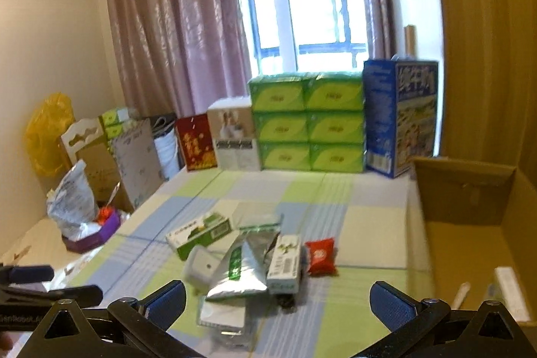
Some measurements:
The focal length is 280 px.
Prompt: How far from the camera would you say the red sachet near 320,256 is?
Response: 424 millimeters

Prompt: So how far is the white tube box near 286,262 from the silver-green foil pouch near 243,266?
Response: 60 millimeters

Prompt: Camera-to-open cardboard box near 468,218 range?
Response: 446 millimeters

Prompt: Where along the depth axis is the green-and-white carton near 199,234, counting from the camera?
Response: 495 millimeters

Prompt: need width of the white tube box near 286,262
Response: 45 millimeters

Prompt: Camera distance of the white charger near 200,268?
Response: 397 millimeters

Prompt: How far from the camera would you say the silver-green foil pouch near 243,266 is?
Response: 387 millimeters

